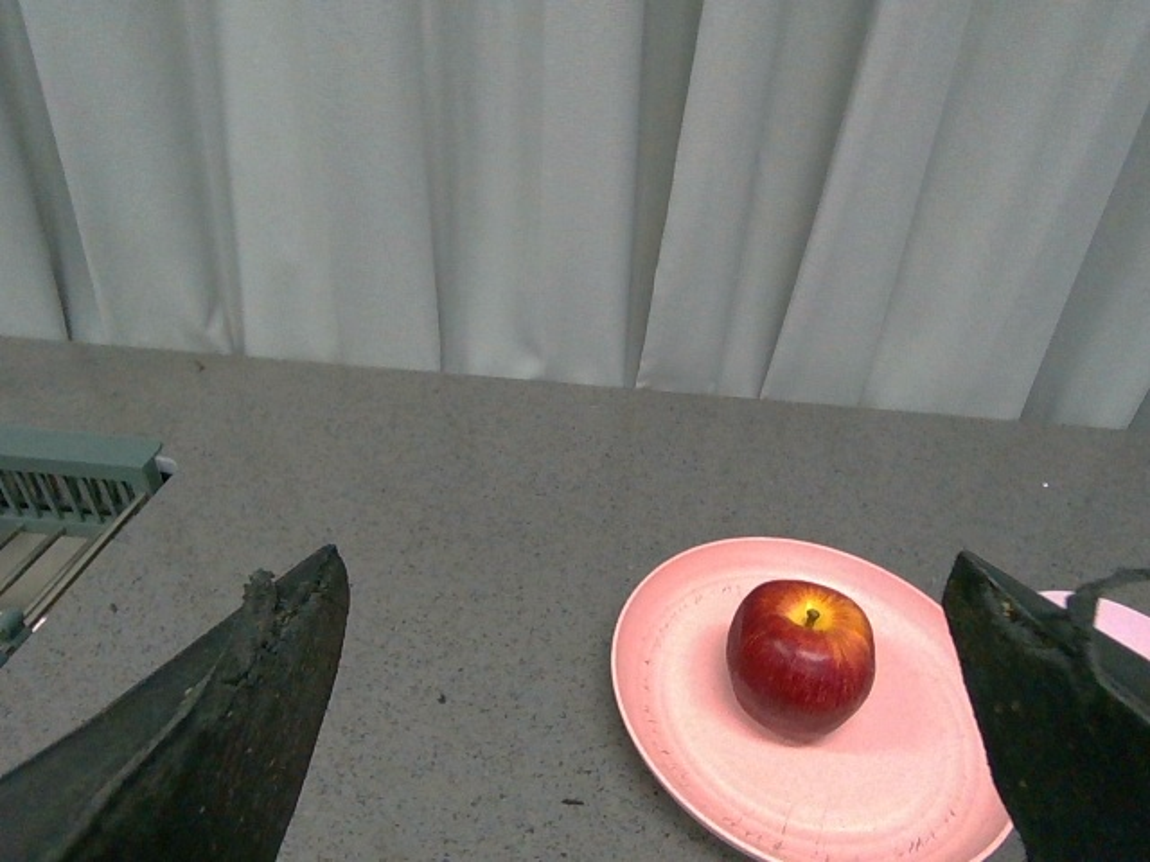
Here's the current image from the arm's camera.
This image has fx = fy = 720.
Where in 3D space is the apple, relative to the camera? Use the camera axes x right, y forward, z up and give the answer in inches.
(4.5, 14.3, -3.9)
